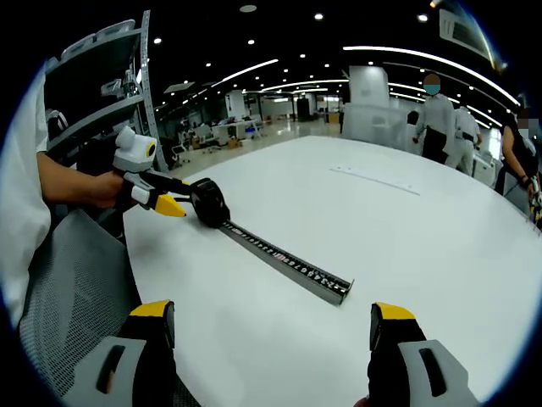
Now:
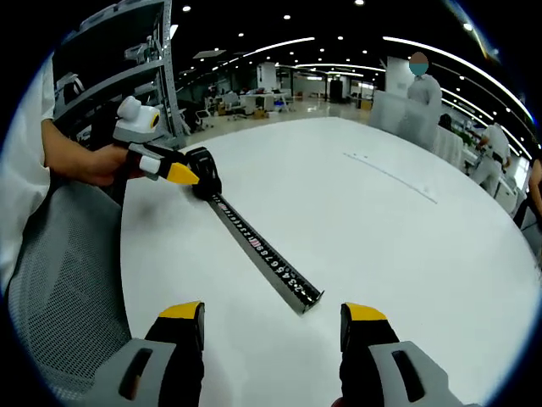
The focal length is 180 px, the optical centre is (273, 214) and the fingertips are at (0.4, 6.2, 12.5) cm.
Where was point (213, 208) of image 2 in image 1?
[227, 234]
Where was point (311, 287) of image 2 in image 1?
[341, 280]
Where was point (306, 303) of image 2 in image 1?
[342, 294]
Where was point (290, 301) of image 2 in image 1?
[326, 297]
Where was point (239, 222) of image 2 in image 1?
[258, 242]
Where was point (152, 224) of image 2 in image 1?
[163, 253]
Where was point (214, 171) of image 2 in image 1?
[222, 200]
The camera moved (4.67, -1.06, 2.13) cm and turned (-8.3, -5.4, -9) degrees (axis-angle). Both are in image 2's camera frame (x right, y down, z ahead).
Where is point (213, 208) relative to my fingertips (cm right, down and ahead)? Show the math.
Same point in image 1: (227, 234)
Lens distortion: small
With the camera's turn undone = (227, 234) rotated by (8.3, 5.4, 9) degrees = (244, 202)
Parallax in x = 244 - 213 = 31 px
Pixels from centre = 244 - 273 = -29 px
Depth = (focal length · move right - pixels from centre · move ahead) / parallax = (180 · 4.67 - (-29) · 2.13) / 31 = (840.6 - (-61.77)) / 31 = 902.37 / 31 = 29.1 cm
Right of the camera ≈ -10.1 cm
Down from the camera ≈ -1.1 cm
Offset = (right, down, depth) - fingertips = (-10.1, -1.1, 29.1) - (0.4, 6.2, 12.5) = (-10.5, -7.3, 16.6) cm
Between the fingers? no
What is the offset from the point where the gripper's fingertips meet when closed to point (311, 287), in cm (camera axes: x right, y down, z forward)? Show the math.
Same point in image 1: (341, 280)
Lens distortion: too large to triangulate
Depth ≈ 16.8 cm
Right of the camera ≈ 3.8 cm
Down from the camera ≈ 7.3 cm
Offset = (right, down, depth) - fingertips = (3.8, 7.3, 16.8) - (0.4, 6.2, 12.5) = (3.4, 1.1, 4.3) cm
Between the fingers? no
